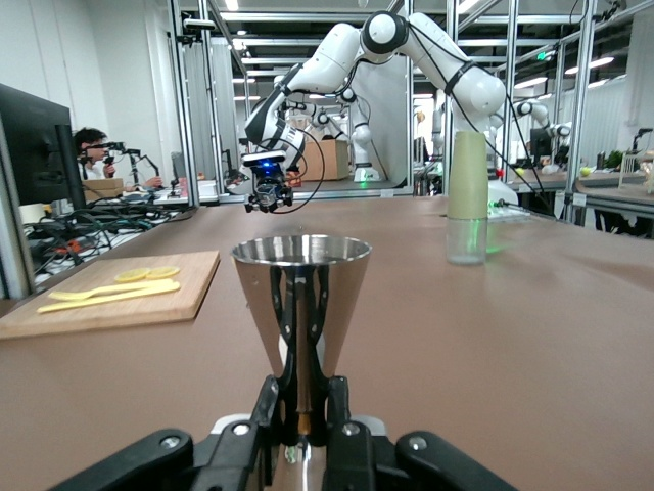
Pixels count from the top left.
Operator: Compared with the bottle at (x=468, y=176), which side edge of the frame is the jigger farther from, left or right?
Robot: Right
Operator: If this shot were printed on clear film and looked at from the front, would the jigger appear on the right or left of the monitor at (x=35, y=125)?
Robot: Right
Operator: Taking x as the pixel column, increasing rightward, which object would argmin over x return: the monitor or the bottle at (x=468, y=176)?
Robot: The monitor
